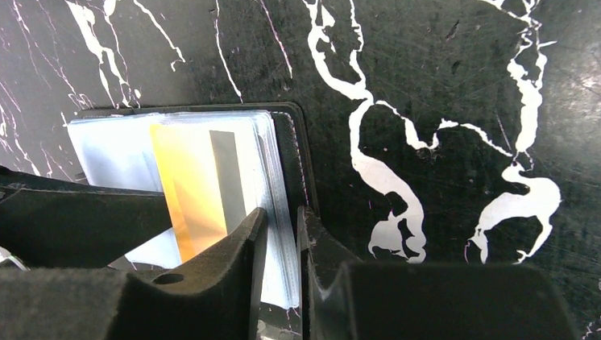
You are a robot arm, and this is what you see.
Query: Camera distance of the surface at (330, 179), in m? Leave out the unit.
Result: 0.140
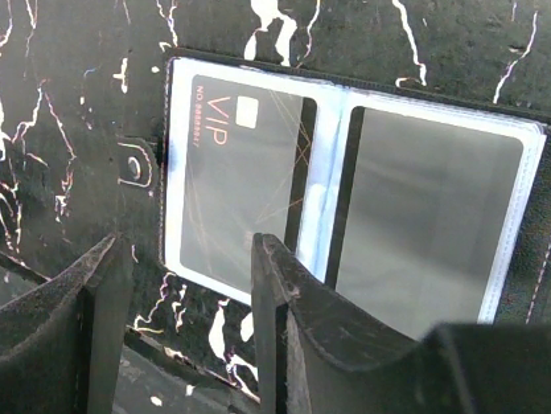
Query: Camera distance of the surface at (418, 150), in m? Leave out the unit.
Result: 0.188
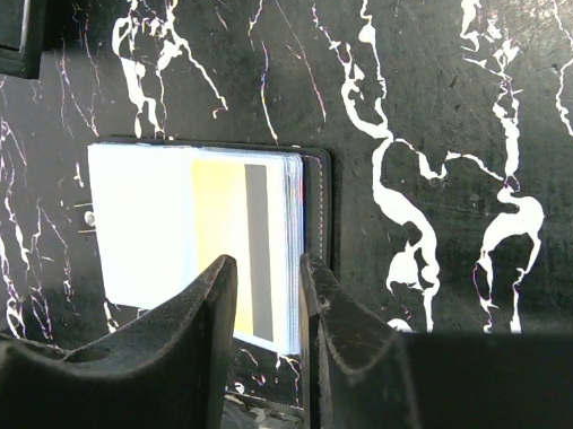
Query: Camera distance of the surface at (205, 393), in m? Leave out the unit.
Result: 0.096
